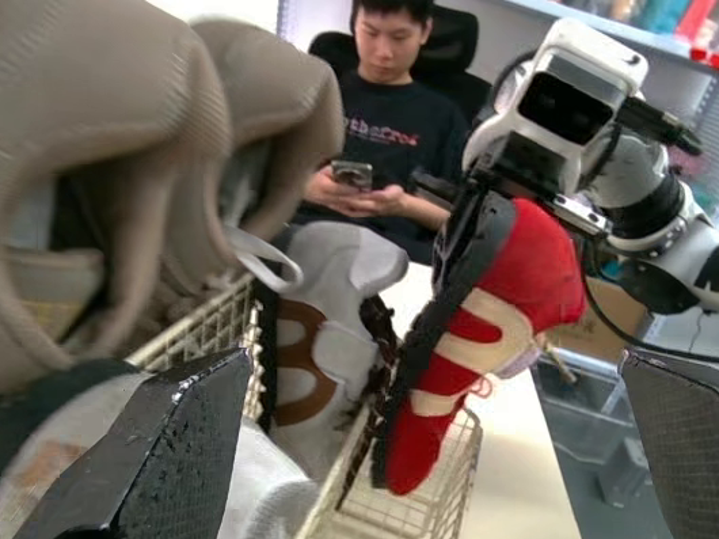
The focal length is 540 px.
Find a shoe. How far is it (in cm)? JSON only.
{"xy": [508, 288], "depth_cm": 21.8}
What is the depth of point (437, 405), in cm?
24.8
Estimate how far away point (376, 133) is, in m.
1.20
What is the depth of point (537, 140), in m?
0.27
